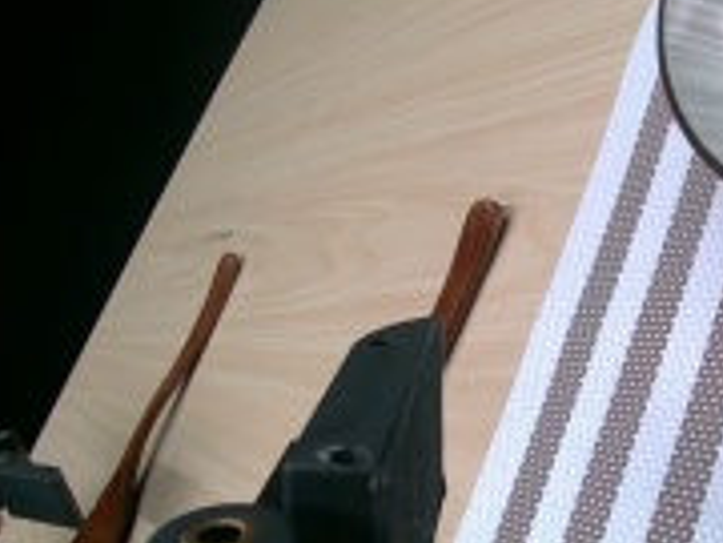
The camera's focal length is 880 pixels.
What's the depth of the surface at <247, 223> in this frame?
About 48.1 cm
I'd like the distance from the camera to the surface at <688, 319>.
About 18.2 cm
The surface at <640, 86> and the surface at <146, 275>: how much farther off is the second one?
About 36.2 cm
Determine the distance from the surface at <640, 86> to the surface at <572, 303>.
About 6.8 cm
